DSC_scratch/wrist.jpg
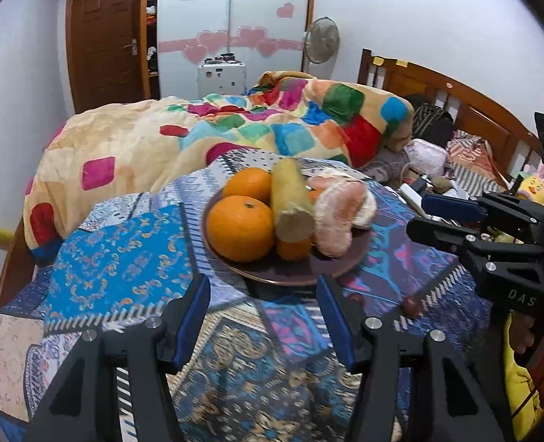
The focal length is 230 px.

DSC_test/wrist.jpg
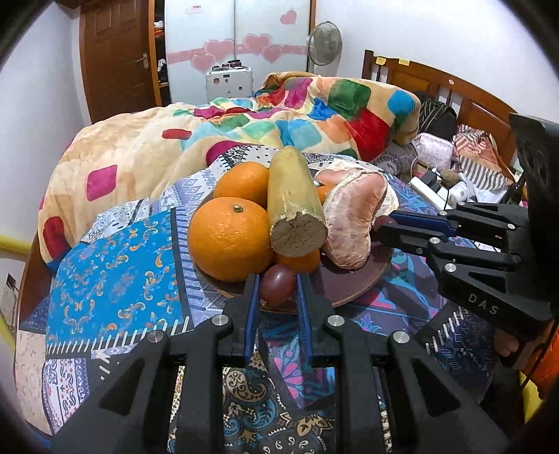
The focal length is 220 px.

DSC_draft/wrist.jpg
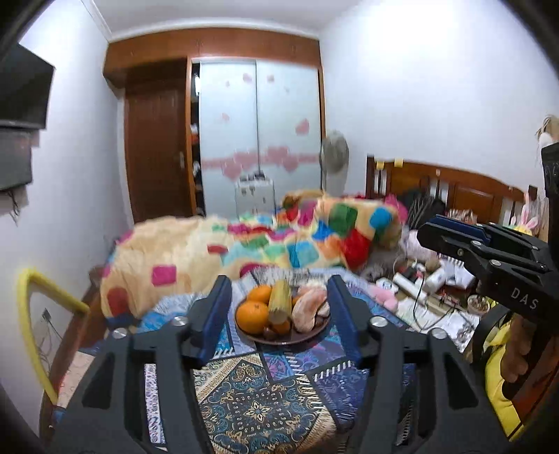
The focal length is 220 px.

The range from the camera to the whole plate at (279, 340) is 34 cm.
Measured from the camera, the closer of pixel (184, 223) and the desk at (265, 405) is the desk at (265, 405).
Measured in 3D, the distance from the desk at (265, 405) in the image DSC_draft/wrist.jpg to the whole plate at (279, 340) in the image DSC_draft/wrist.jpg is 13 cm.
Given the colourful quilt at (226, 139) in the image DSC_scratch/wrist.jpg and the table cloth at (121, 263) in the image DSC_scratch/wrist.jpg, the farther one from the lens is the colourful quilt.
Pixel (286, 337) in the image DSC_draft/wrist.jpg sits 35 cm from the camera.
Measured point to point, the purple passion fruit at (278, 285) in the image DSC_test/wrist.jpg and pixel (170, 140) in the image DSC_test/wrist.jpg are 48 cm apart.
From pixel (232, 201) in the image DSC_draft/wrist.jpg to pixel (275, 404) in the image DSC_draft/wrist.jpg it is 213 cm.
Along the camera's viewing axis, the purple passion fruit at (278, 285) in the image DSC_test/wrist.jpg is 12 cm out.
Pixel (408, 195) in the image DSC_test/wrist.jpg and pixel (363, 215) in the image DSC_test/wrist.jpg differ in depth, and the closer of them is pixel (363, 215) in the image DSC_test/wrist.jpg.
